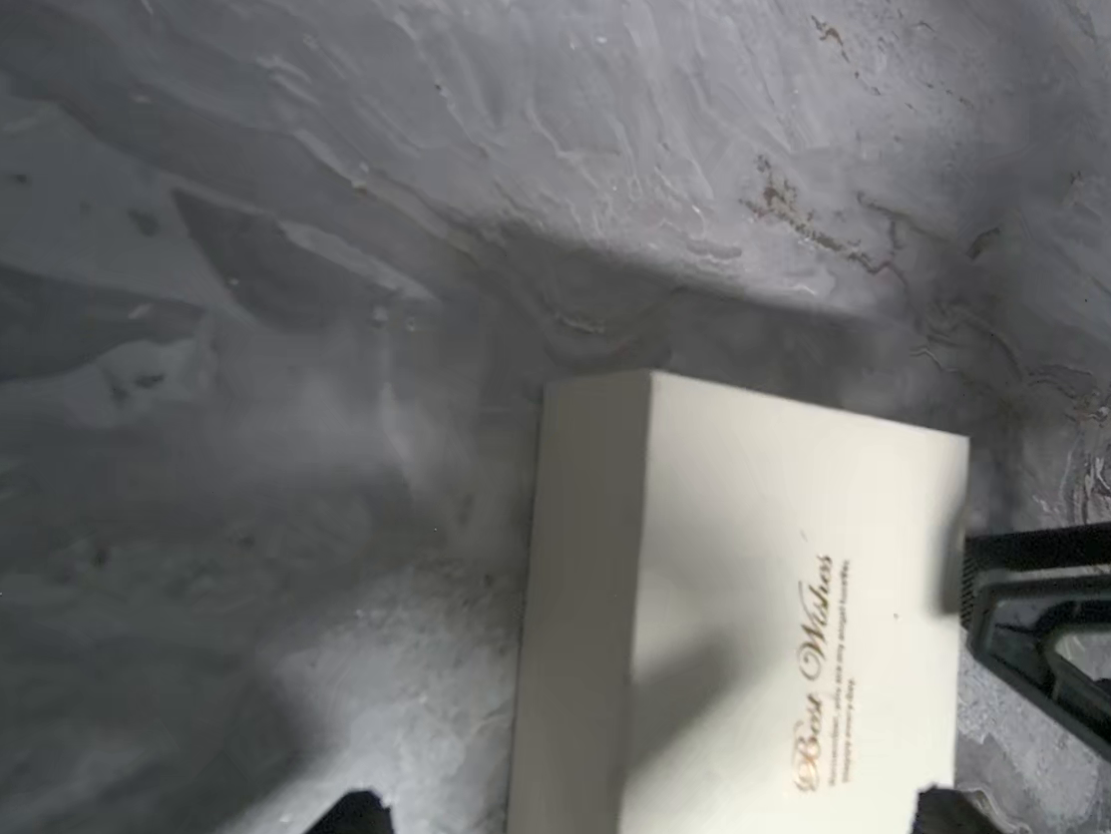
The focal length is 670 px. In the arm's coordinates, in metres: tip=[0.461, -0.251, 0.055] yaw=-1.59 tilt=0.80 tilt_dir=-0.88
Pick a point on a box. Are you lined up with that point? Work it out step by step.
Box: pixel (748, 663)
Going straight down, the gripper lands at: (634, 817)
Gap right in the picture ≈ 0.024 m
Gap up in the picture ≈ 0.017 m
Picture right, in the arm's axes = (cos(yaw), sin(yaw)) = (cos(-1.59), sin(-1.59)) = (-0.019, -1.000)
Picture up, in the arm's axes = (-sin(yaw), cos(yaw)) = (1.000, -0.019)
Move = gap right × picture right + gap up × picture up = 0.024 × (-0.019, -1.000) + 0.017 × (1.000, -0.019) = (0.017, -0.024) m
New position = tip + move = (0.461, -0.251) + (0.017, -0.024) = (0.478, -0.275) m
Length of the move = √(0.017² + (-0.024)²) = 0.029 m
Lined up (within 0.02 m)? 0.029 ≥ 0.02, so no
